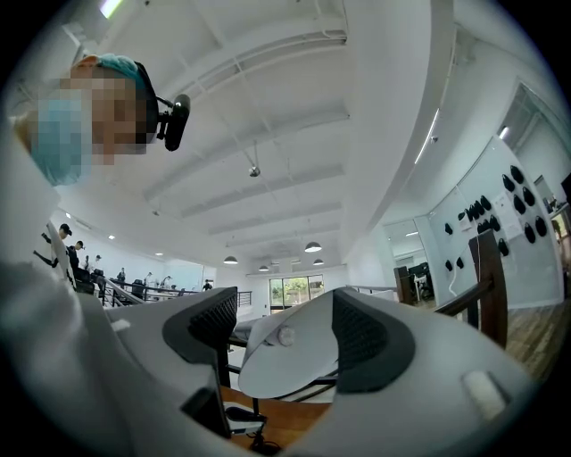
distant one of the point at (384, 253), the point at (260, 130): The point at (384, 253).
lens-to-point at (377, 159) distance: 1.5m.
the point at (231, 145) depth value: 2.4m.
